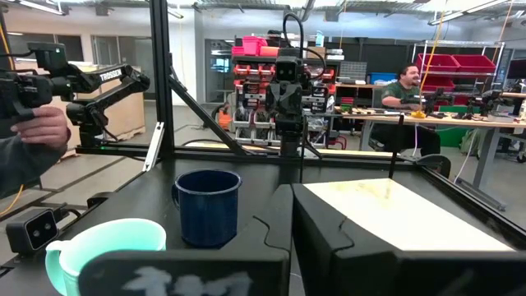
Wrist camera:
Query: If the turquoise mug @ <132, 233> stays put, which way does the small dark box @ <31, 230> go to reach it, right or left?
Result: right
Query: As seen in the frame, on which horizontal side of the handle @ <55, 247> are the fingertips?
Result: right
